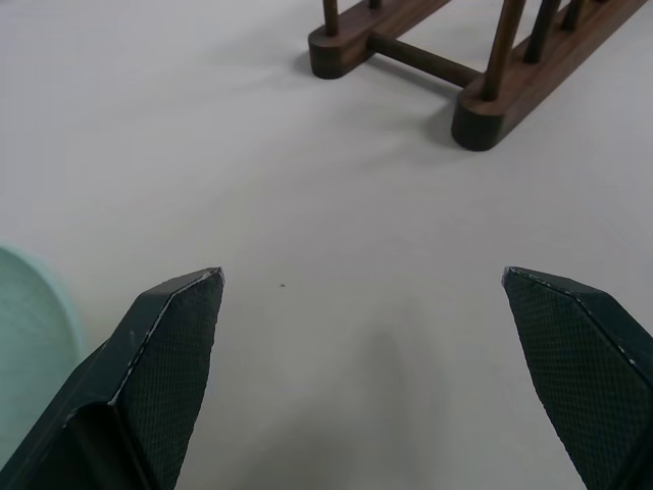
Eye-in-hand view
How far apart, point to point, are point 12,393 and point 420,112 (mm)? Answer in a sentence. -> I'd say 214 mm.
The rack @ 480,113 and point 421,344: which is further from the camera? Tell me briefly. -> The rack @ 480,113, by depth.
